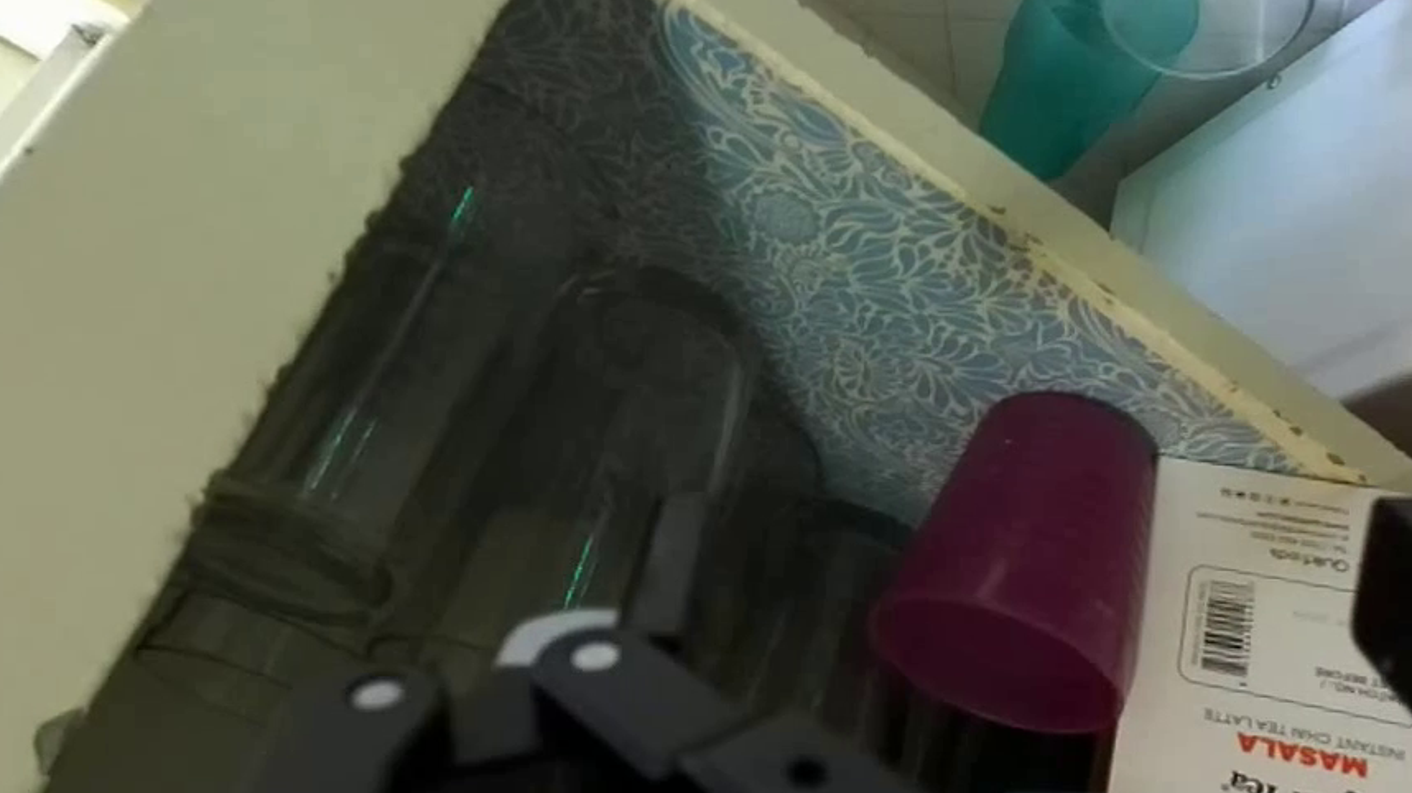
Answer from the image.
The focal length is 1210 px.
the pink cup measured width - 7 centimetres
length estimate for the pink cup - 11 centimetres
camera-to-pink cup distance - 36 centimetres
